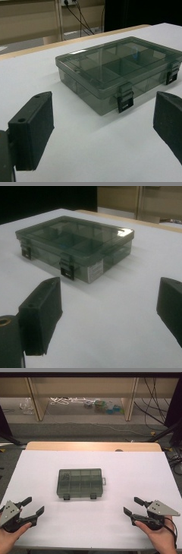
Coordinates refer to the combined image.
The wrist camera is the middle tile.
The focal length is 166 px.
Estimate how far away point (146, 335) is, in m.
0.175
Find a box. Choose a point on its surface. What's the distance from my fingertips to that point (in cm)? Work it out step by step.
Where the fingertips would meet: at (108, 286), depth ≈ 11.2 cm
Box: at (75, 246), depth ≈ 26.2 cm
Ahead = object depth − fingertip depth = 26.2 − 11.2 = 15.0 cm
Right of the fingertips ≈ -4.0 cm
Down from the fingertips ≈ -5.5 cm
Total distance = √(ahead² + right² + down²) = √(15.0² + (-4.0)² + (-5.5)²) = 16.5 cm
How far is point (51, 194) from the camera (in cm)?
104.8
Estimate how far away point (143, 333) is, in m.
0.178
